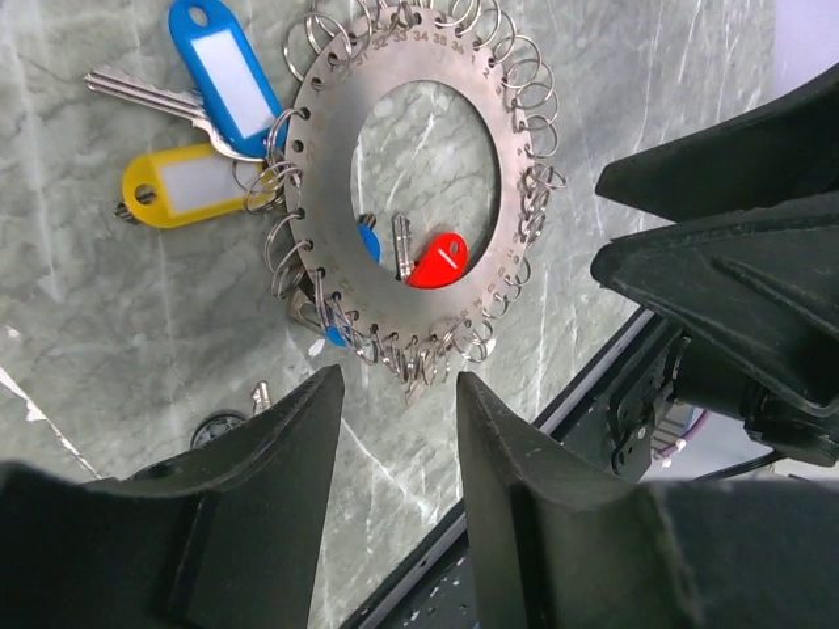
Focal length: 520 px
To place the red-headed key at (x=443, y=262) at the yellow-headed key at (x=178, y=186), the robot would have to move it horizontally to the left in the image.
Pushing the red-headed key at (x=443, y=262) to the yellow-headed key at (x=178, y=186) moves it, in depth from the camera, closer
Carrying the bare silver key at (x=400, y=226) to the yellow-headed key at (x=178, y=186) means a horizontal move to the left in the frame.
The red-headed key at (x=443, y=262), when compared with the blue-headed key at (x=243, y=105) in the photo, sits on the right.
